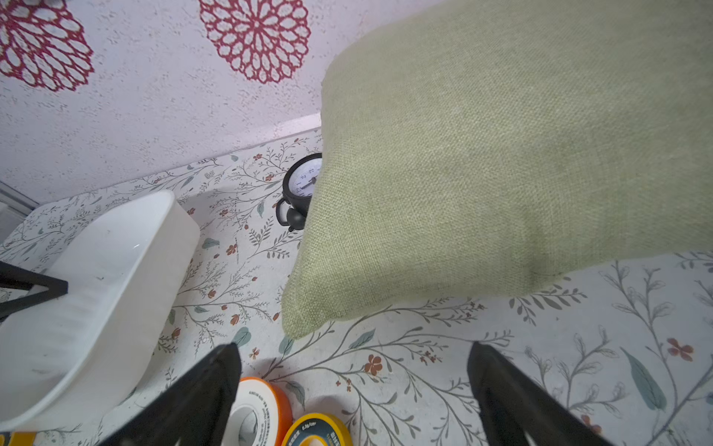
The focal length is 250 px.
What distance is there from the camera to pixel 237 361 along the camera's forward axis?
0.102 metres

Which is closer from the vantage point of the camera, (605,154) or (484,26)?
(605,154)

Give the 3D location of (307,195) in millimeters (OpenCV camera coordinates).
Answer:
(-61, -29, 336)

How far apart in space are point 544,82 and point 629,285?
17.7 cm

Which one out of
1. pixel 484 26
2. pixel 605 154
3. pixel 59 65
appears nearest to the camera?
pixel 605 154

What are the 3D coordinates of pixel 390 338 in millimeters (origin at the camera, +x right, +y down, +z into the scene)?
(35, 105, 233)

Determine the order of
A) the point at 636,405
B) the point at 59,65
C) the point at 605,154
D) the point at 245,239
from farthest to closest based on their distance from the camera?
the point at 59,65, the point at 245,239, the point at 636,405, the point at 605,154

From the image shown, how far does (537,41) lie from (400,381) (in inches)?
10.55

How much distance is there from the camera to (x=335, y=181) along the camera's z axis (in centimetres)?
19.5

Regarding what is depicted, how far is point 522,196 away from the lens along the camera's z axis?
161 millimetres

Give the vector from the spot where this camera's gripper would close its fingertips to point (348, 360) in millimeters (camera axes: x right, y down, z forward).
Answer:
(-5, 73, 137)

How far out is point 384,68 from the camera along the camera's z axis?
0.244 meters

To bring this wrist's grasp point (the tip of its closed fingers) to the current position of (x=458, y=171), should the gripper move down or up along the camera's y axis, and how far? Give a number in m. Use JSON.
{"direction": "up", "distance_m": 0.080}

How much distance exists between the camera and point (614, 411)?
16.9cm

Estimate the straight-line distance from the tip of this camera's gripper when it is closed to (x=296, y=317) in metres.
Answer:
0.103

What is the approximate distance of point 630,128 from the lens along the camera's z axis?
0.447 feet

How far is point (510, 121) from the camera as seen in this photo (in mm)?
166

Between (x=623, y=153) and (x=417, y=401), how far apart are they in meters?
0.206

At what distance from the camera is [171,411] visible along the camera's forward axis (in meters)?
0.066

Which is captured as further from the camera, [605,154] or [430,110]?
[430,110]

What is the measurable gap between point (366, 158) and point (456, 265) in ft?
0.319

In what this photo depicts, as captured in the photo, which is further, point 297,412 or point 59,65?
point 59,65

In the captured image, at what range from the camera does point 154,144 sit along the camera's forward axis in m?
0.543

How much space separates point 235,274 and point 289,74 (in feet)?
1.140

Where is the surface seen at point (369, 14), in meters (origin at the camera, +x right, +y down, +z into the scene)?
(0.026, -0.309, 0.405)

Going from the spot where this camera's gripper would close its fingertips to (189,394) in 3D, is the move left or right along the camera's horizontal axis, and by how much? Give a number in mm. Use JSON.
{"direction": "left", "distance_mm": 47}

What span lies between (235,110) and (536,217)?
1.750 ft
